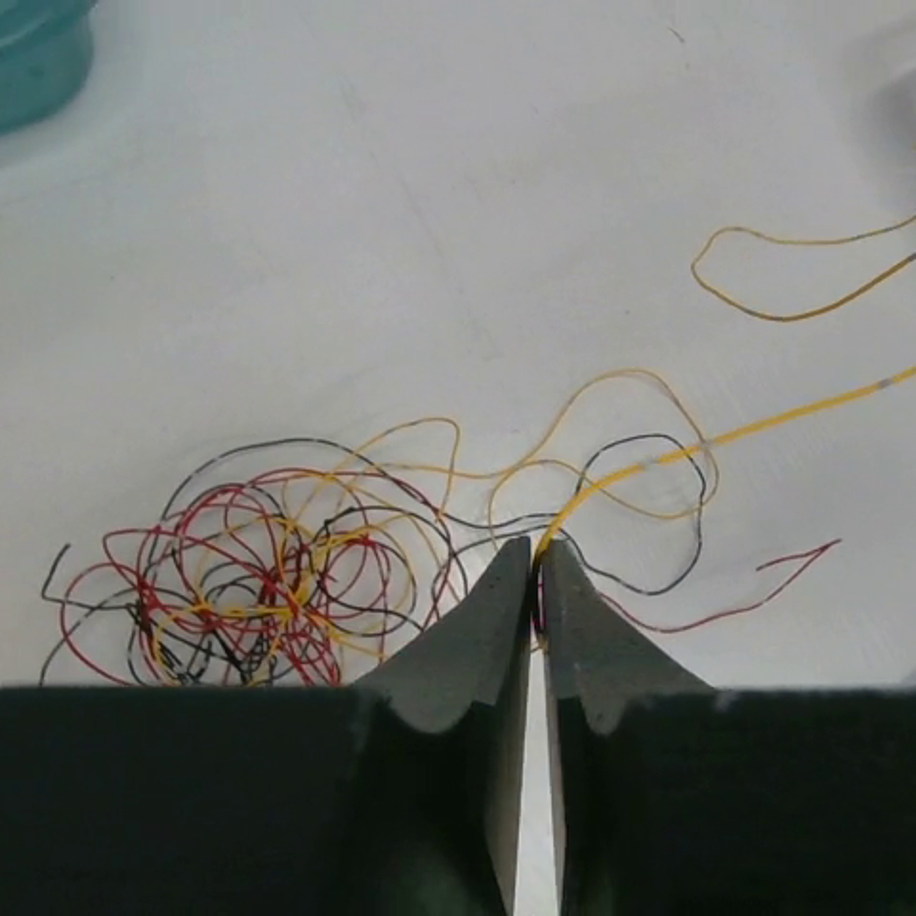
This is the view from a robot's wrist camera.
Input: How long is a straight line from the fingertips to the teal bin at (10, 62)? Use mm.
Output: About 353 millimetres
